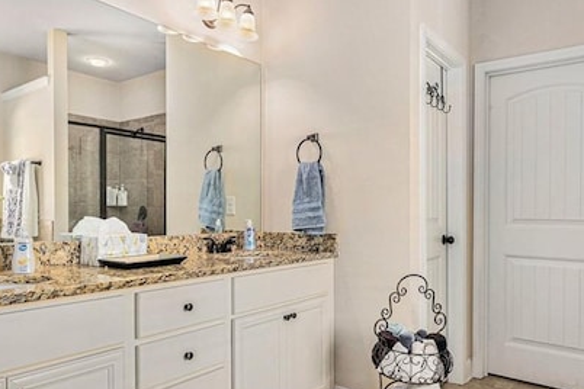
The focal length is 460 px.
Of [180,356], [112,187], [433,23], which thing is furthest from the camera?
[433,23]

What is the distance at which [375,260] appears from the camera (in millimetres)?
2447

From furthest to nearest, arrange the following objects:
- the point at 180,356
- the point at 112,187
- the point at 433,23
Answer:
the point at 433,23 → the point at 112,187 → the point at 180,356

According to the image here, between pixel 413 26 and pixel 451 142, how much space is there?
2.95 feet

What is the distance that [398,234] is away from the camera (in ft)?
7.77

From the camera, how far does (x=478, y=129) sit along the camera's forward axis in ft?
10.00

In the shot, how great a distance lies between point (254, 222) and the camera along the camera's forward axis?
2854 mm

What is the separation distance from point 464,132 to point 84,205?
2262 mm

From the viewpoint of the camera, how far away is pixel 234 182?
2.75 metres

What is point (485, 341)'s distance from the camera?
9.97 ft

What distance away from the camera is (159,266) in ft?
6.53

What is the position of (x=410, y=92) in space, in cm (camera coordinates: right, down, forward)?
(60, -52, 235)

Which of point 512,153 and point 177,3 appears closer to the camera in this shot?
point 177,3

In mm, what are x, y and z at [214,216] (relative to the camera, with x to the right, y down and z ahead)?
(-434, 128, 2621)

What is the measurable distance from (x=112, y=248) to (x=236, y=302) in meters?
0.59

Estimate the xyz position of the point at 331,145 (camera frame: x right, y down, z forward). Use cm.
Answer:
(23, -27, 262)

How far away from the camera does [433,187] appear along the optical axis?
9.42 ft

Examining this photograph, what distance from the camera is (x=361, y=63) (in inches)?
99.4

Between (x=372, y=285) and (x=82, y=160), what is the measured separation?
1549mm

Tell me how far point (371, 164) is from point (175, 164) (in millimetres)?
1044

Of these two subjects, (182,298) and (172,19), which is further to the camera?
(172,19)

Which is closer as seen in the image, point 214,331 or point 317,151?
point 214,331

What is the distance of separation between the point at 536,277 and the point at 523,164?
2.37 feet
